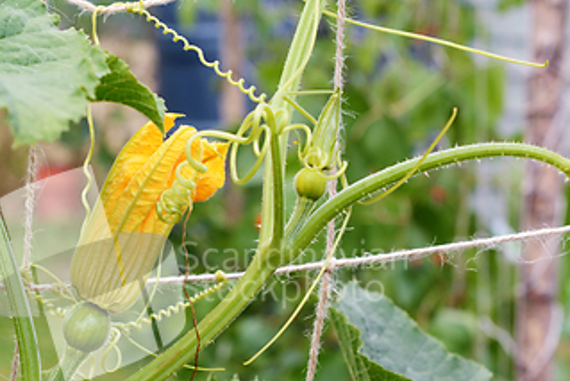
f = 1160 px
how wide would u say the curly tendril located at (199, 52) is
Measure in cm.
0.4 cm
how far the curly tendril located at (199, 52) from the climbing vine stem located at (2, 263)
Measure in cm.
16.0 cm
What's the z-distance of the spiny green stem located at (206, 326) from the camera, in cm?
59.0 cm
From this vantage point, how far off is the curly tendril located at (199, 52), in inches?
25.3 in
